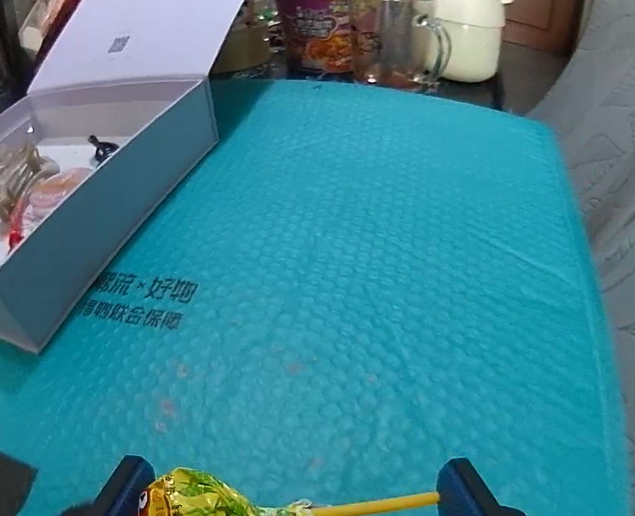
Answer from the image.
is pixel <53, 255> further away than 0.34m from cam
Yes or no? No.
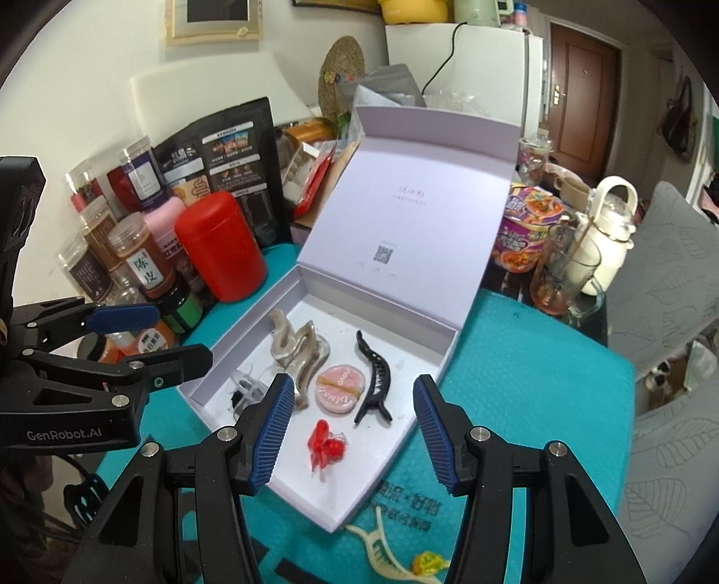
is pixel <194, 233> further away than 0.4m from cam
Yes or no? No.
